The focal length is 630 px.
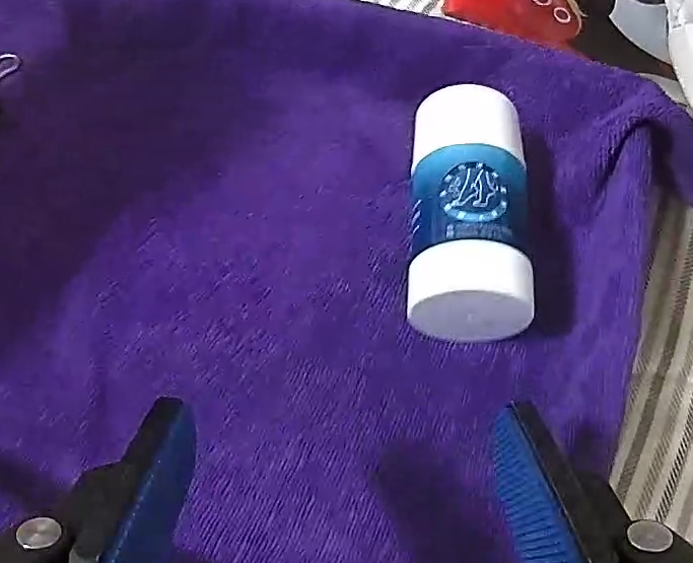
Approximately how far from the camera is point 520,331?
0.175 m

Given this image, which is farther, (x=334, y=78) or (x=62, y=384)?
(x=334, y=78)

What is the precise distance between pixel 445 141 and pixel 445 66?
47 millimetres

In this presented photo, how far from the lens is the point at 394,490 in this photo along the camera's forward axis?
166 mm

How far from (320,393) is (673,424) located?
113mm

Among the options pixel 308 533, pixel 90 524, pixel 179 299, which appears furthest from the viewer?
pixel 179 299

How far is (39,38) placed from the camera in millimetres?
251

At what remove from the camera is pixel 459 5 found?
257 mm

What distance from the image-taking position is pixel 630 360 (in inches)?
5.94

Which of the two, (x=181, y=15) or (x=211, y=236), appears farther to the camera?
(x=181, y=15)

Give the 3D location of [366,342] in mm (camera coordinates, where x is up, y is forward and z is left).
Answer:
(-18, 187, -6)

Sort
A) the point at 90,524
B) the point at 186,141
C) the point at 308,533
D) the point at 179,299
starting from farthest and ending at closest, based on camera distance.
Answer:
the point at 186,141
the point at 179,299
the point at 308,533
the point at 90,524

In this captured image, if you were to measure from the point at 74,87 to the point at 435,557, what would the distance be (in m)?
0.228

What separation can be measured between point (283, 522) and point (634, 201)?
13.9 centimetres

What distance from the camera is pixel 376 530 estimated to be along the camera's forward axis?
0.161m

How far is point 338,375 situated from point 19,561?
0.402 ft

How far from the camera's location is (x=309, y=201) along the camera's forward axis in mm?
212

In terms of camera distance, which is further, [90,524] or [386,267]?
[386,267]

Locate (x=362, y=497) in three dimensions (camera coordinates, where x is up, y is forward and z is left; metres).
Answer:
(-0.060, 0.166, -0.004)

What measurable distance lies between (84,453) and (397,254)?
11.7cm

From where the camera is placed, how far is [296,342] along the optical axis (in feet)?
0.616

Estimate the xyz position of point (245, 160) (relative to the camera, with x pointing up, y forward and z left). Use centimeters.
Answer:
(4.3, 22.0, 3.7)

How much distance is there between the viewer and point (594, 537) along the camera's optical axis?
76 millimetres
